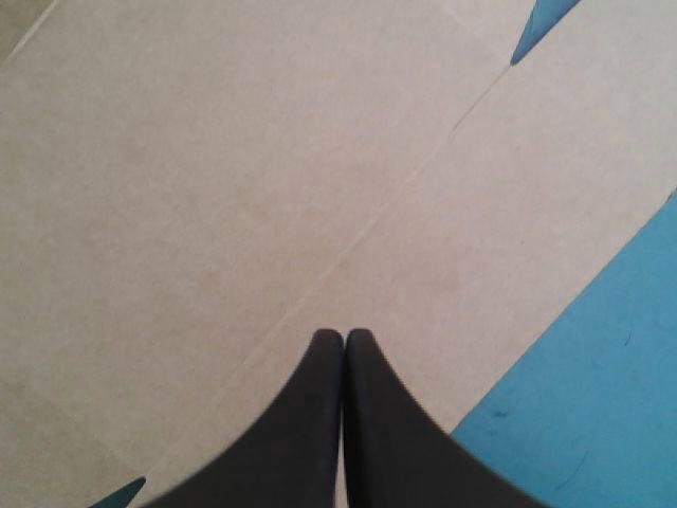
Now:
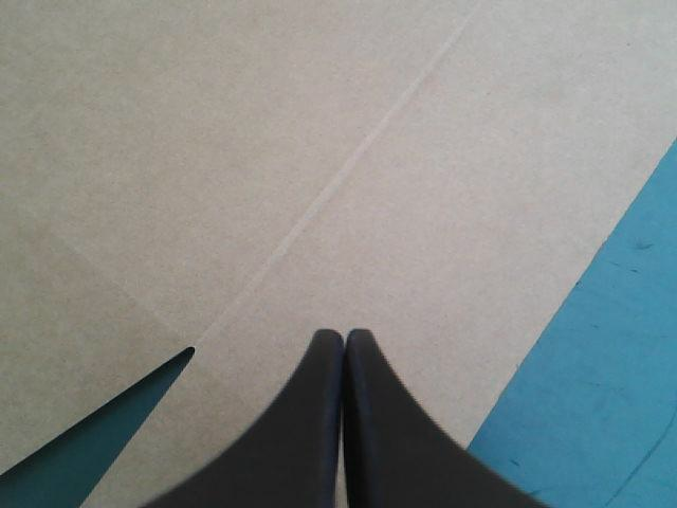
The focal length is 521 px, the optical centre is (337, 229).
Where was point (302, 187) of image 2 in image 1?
[230, 357]
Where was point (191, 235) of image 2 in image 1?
[140, 393]
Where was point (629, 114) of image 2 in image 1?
[510, 312]
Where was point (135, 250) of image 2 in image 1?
[96, 402]
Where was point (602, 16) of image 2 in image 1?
[504, 214]
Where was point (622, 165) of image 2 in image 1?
[495, 356]
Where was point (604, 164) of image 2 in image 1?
[480, 354]
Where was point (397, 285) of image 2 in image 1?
hidden
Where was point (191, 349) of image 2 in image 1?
[142, 480]
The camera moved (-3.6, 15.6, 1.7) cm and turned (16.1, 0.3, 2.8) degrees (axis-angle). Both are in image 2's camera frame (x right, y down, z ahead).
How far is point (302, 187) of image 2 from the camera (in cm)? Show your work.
Match in image 1: (230, 357)
Lens distortion: small
With the camera's turn undone = (230, 357) rotated by (-16.1, -0.3, -2.8) degrees = (225, 535)
Shift in y = 535 − 187 = 348 px
Pixels from centre = 535 − 229 = 306 px
Depth = (focal length × move down − pixels from centre × move ahead) / shift = (521 × 15.6 − 306 × 1.7) / 348 = (8127.6 − 520.2) / 348 = 7607.4 / 348 = 21.9 cm
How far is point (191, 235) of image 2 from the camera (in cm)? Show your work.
Match in image 1: (140, 393)
Lens distortion: small
With the camera's turn undone = (140, 393) rotated by (-16.1, -0.3, -2.8) degrees = (121, 587)
Shift in y = 587 − 235 = 352 px
Pixels from centre = 587 − 229 = 358 px
Depth = (focal length × move down − pixels from centre × move ahead) / shift = (521 × 15.6 − 358 × 1.7) / 352 = (8127.6 − 608.6) / 352 = 7519 / 352 = 21.4 cm
